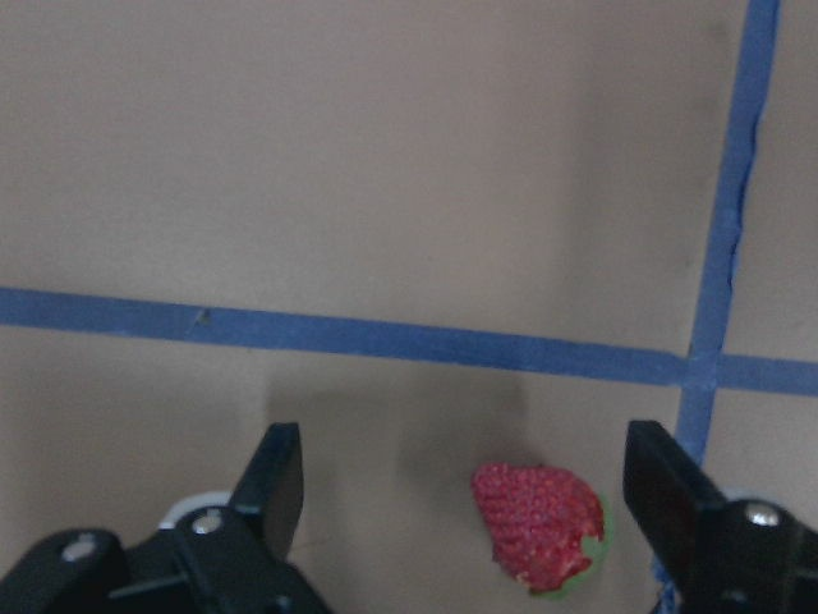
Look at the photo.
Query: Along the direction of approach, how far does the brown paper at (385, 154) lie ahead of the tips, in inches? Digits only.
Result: 0.4
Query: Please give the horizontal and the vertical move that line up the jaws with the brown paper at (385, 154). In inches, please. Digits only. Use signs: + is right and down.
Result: (-0.8, -3.0)
